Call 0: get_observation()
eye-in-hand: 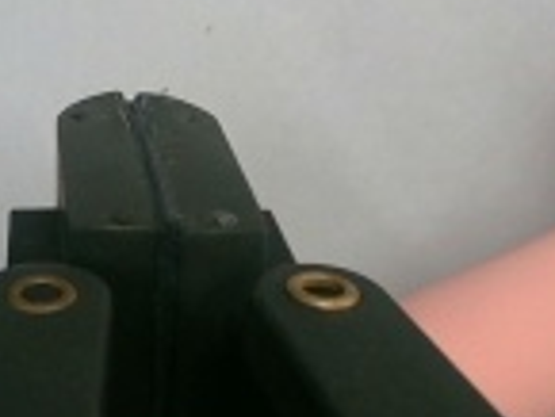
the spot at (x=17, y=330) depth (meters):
0.07
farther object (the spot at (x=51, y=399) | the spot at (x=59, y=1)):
spot at (x=59, y=1)
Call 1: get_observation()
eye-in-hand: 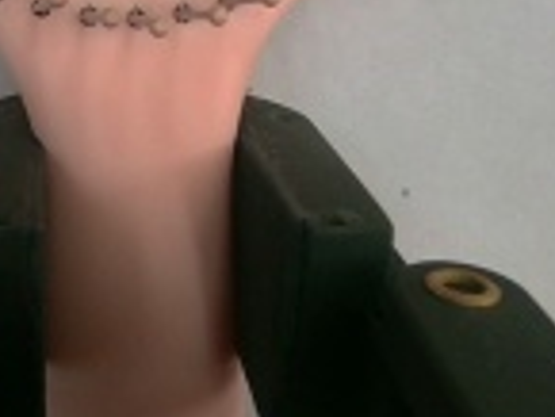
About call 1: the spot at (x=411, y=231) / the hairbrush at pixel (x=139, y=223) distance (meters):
0.04
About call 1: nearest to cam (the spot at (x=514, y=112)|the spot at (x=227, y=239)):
spot at (x=227, y=239)
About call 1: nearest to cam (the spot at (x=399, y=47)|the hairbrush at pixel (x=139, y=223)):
hairbrush at pixel (x=139, y=223)
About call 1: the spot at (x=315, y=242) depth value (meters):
0.08
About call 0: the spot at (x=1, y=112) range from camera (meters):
0.15
